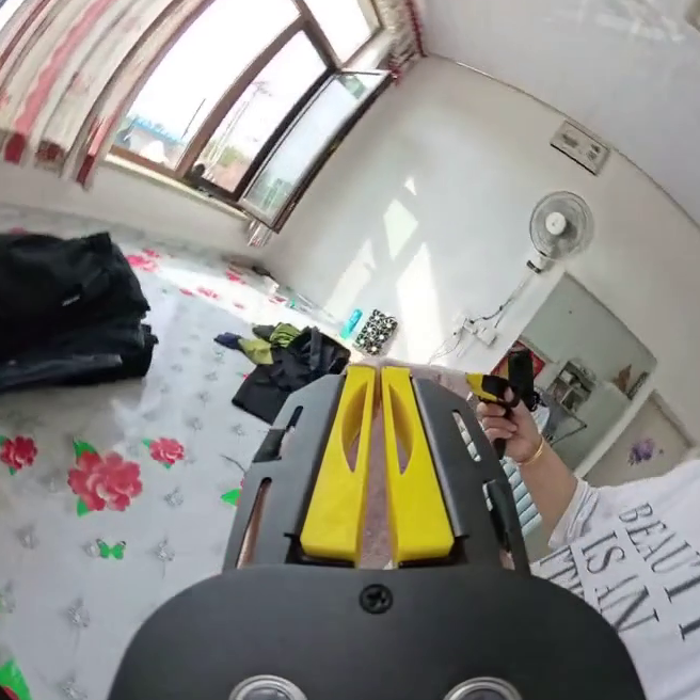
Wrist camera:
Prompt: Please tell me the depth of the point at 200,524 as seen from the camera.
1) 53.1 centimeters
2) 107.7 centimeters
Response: 1

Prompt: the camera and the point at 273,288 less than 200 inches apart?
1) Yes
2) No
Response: 1

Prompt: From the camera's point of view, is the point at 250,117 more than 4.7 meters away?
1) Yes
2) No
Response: 2

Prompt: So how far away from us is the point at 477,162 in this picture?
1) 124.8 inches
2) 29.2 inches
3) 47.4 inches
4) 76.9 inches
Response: 4

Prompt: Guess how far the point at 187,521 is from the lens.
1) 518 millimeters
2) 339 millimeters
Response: 1

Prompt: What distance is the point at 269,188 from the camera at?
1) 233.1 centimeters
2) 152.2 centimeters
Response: 1

